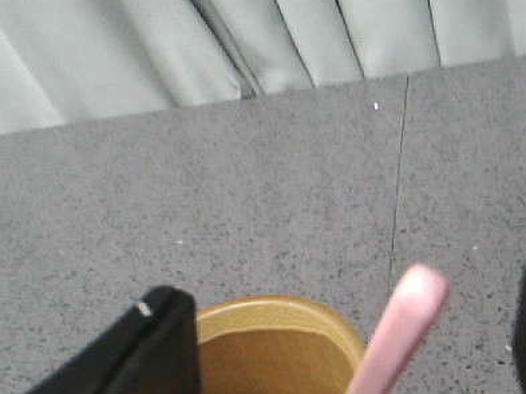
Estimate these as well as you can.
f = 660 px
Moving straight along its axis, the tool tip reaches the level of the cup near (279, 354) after 82 mm.
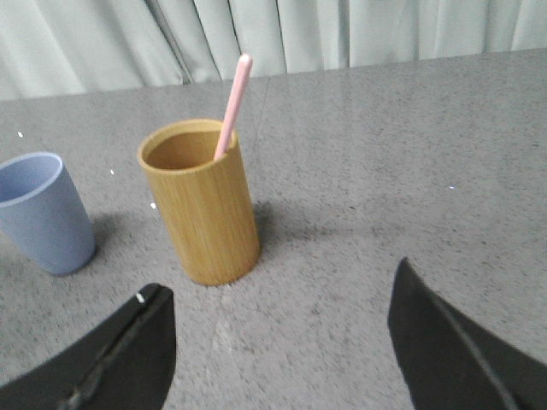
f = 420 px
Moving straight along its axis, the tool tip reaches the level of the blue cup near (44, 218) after 249 mm.
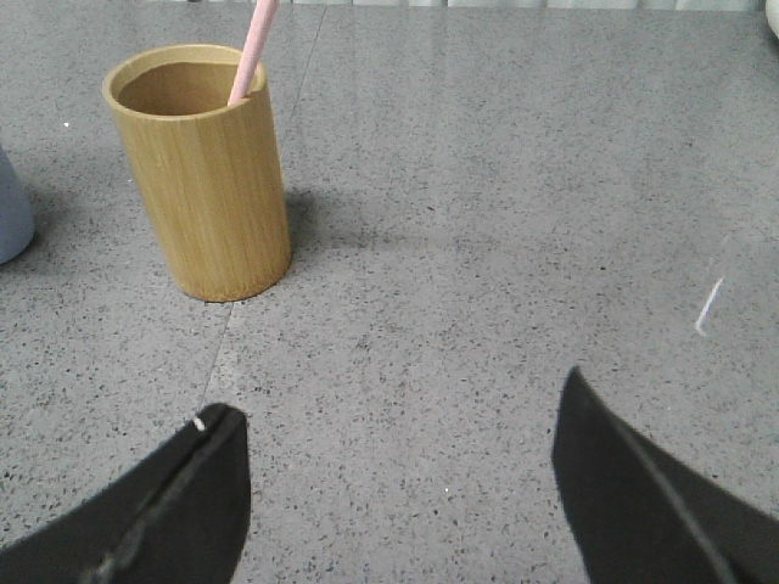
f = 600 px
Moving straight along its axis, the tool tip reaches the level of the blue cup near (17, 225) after 283 mm.
